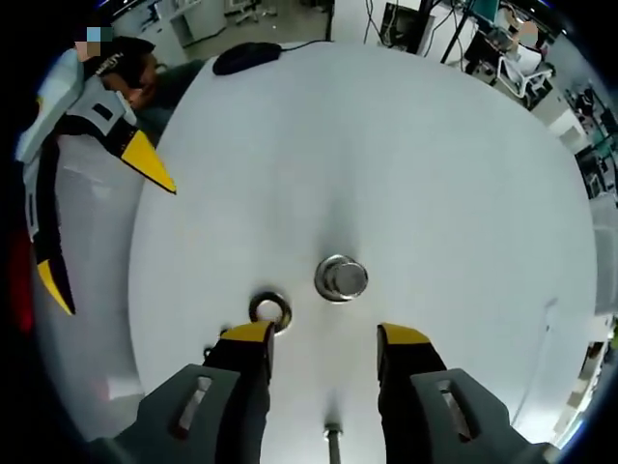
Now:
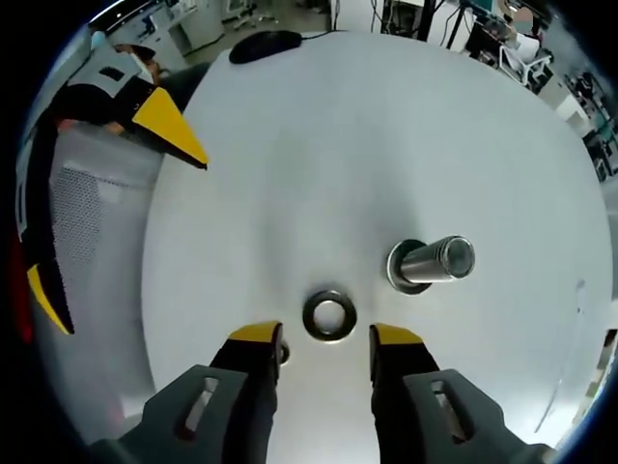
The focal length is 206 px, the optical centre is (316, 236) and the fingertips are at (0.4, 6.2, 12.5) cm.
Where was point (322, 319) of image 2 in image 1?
[264, 315]
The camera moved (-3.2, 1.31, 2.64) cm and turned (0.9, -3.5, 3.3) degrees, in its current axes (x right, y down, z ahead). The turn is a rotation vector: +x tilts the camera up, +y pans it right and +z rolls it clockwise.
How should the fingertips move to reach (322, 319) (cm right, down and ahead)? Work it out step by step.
Match in image 1: (264, 315)
Lens distortion: too large to triangulate
Depth ≈ 12.6 cm
Right of the camera ≈ 0.3 cm
Down from the camera ≈ 5.4 cm
Offset = (right, down, depth) - fingertips = (0.3, 5.4, 12.6) - (0.4, 6.2, 12.5) = (-0.1, -0.8, 0.1) cm
Would closing now pinch that exact spot? yes
